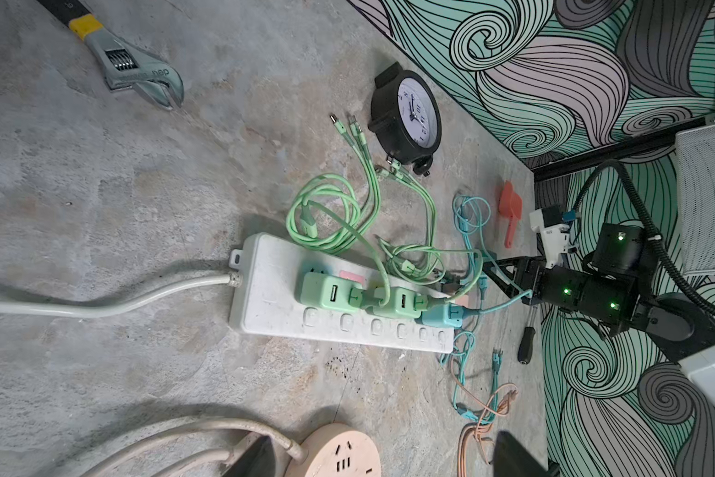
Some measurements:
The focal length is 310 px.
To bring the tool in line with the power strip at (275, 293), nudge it left.
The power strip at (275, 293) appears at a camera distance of 26 cm.
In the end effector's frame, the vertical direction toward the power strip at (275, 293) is down.
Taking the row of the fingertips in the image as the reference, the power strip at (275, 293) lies above it.
